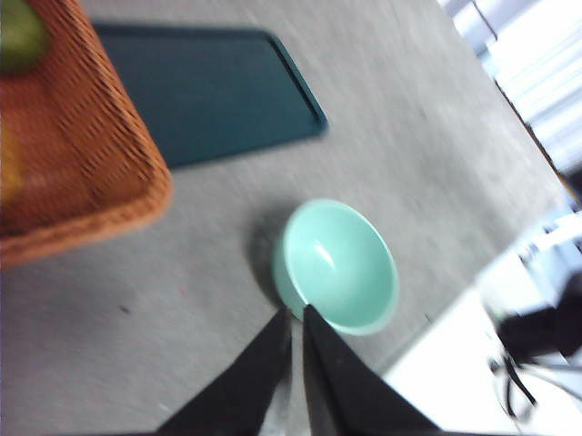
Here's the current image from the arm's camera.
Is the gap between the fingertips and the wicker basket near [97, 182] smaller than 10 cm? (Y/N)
N
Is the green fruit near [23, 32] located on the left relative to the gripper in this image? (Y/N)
Y
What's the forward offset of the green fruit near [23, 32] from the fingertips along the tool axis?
8.0 in
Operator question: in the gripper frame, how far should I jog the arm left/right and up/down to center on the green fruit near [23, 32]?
left by 7.4 in, then up by 3.6 in
